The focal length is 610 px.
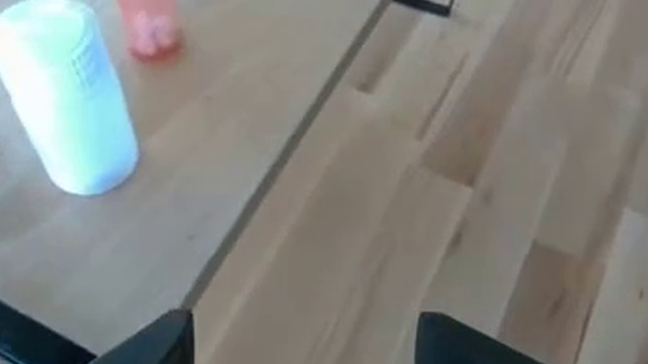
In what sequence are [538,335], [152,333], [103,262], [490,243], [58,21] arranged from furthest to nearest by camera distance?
[490,243] > [538,335] > [103,262] > [58,21] > [152,333]

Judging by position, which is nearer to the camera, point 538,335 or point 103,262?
point 103,262

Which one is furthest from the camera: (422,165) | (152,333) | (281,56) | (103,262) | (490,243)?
(422,165)

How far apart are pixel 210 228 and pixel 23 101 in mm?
70

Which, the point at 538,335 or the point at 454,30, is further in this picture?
the point at 454,30

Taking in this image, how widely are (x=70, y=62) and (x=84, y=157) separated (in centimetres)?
3.7

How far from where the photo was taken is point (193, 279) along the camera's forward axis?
0.189m

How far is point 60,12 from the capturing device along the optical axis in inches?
6.81

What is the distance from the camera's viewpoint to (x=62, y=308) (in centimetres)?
18.0

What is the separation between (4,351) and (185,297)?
59 mm

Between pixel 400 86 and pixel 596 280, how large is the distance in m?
0.186

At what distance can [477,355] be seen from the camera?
0.287 feet

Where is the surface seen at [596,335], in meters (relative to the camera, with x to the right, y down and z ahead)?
(0.151, 0.086, 0.347)

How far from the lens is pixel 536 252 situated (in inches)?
14.81

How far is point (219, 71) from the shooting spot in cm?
24.5

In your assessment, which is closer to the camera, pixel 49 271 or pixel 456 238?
pixel 49 271

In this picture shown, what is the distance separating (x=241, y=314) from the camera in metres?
0.341

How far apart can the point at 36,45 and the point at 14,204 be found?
2.58 inches

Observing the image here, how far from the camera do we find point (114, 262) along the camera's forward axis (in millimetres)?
191

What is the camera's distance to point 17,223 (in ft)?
0.650

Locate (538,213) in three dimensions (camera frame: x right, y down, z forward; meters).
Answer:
(0.133, 0.021, 0.393)

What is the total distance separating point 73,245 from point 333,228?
0.670 ft

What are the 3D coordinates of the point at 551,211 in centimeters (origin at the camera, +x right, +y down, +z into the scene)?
(14.1, 2.0, 39.5)
